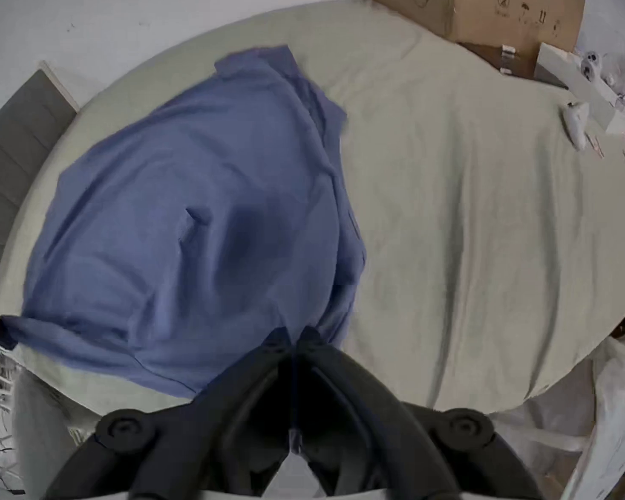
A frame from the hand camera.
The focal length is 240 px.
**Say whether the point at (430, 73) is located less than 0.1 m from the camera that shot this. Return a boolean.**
false

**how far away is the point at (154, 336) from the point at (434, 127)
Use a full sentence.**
The actual distance between the point at (434, 127) and the point at (154, 336) is close to 0.360 m.

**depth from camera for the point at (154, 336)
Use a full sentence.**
The point at (154, 336) lies at roughly 0.167 m from the camera.

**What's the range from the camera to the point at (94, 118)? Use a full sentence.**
The distance from the camera to the point at (94, 118) is 0.494 m.

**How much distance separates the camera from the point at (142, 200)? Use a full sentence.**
From where the picture was taken, the point at (142, 200) is about 0.233 m away.

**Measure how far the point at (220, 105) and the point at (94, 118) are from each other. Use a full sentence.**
distance from the point at (220, 105) to the point at (94, 118) is roughly 0.687 m

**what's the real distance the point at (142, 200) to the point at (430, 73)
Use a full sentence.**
Taking depth into account, the point at (142, 200) and the point at (430, 73) are 0.455 m apart.

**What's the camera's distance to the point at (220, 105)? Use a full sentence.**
Looking through the camera, the point at (220, 105) is about 0.263 m away.

